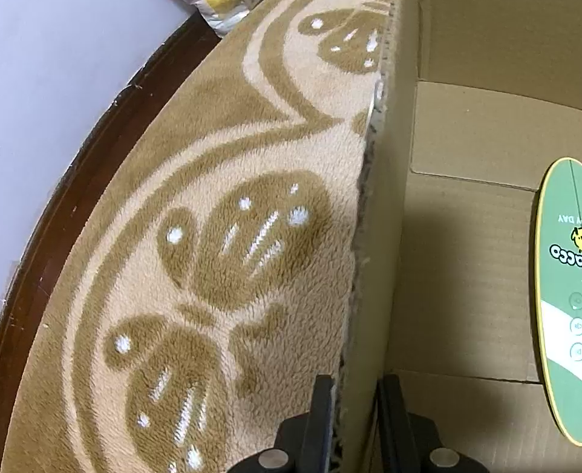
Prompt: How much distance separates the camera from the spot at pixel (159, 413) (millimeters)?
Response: 186 mm

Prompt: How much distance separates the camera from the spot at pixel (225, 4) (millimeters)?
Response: 862 mm

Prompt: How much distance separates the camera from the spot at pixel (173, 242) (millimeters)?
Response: 230 mm

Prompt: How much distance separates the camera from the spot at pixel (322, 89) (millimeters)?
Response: 248 mm

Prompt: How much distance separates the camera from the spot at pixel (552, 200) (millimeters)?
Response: 150 mm

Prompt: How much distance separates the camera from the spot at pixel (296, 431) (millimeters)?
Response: 85 mm

